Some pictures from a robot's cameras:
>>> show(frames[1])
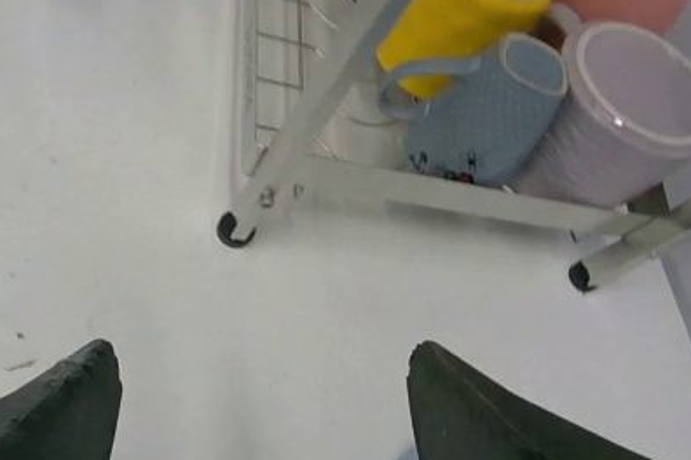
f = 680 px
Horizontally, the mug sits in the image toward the right.
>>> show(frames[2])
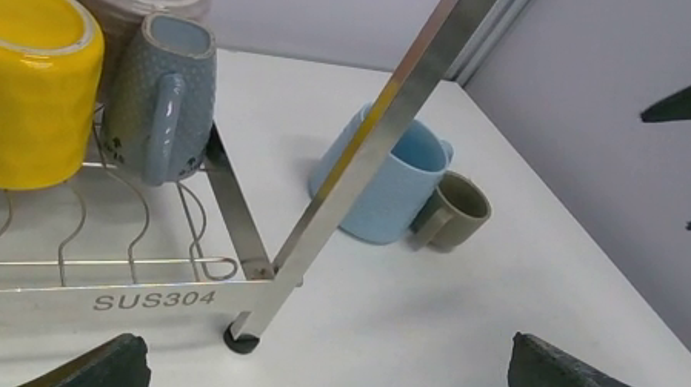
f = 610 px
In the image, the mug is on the left.
